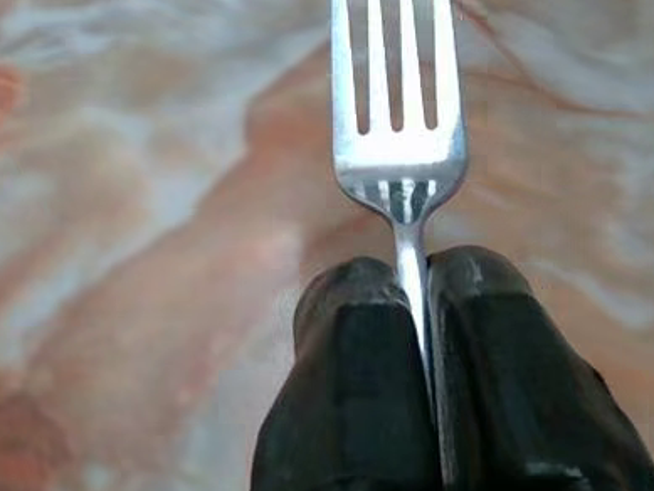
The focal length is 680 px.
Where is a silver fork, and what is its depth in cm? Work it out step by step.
Position in the image: (406, 170)
Endpoints: (333, 161), (466, 158)
Size in pixels = √((466 − 333)² + (161 − 158)²) = 133 px
Real size ≈ 2.3 cm
Depth = focal length × real size / size in pixels = 680 × 2.3 / 133 = 11.8 cm
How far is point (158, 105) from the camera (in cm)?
20.3
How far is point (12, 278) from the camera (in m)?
0.161
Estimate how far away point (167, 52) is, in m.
0.220
